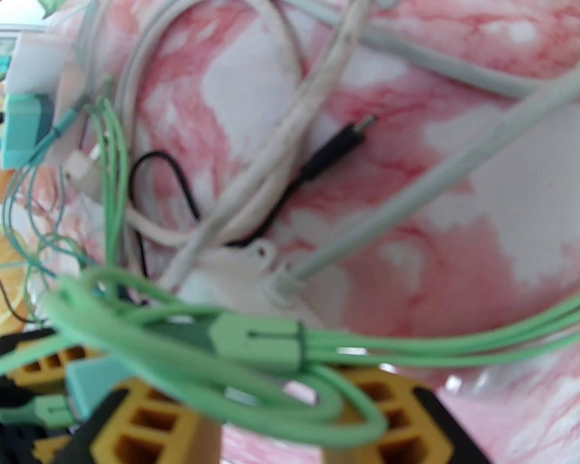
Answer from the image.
<question>In this wrist-cam shot, is the loose black USB lead @ <335, 146> on the left or the right side of the fingers? Reply in plain English.</question>
<answer>The side of the gripper that the loose black USB lead @ <335, 146> is on is the right.</answer>
<question>What distance along the pointing axis separates the jaws from the loose black USB lead @ <335, 146>? Reply in plain English.</question>
<answer>The remaining forward travel before the fingers are even with the loose black USB lead @ <335, 146> is 0.031 meters.</answer>
